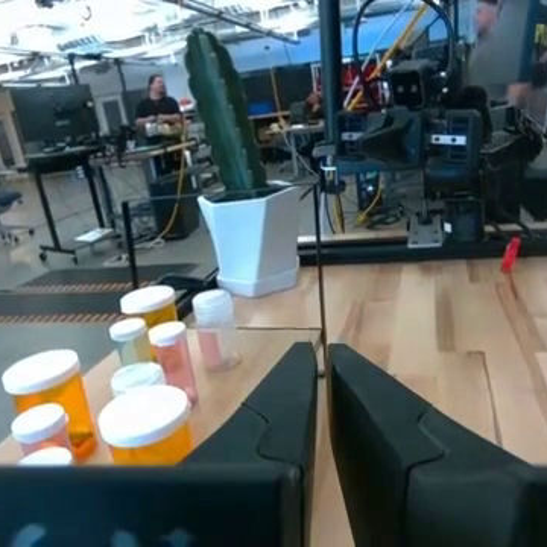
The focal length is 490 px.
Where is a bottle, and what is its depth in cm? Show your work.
Pixel: (148, 403)
Opposite edges: (99, 424), (190, 424)
Apparent size = 190 − 99 = 91 px
Physical size ≈ 4.5 cm
Distance = focal length × physical size ÷ apparent size = 490 × 4.5 ÷ 91 = 24.2 cm
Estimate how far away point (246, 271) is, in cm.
63.3
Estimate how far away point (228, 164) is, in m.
0.644
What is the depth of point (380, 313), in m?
0.456
